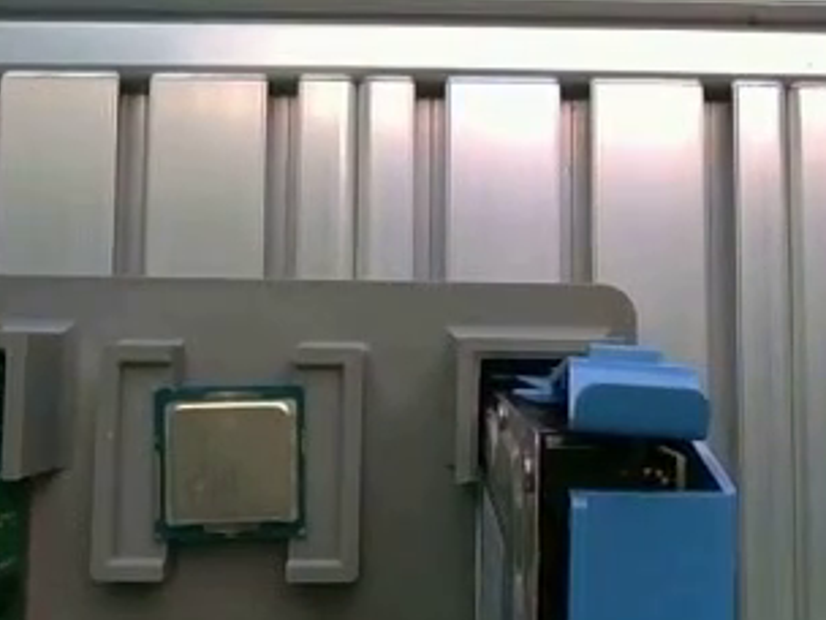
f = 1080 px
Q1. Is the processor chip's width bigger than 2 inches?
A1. Nope

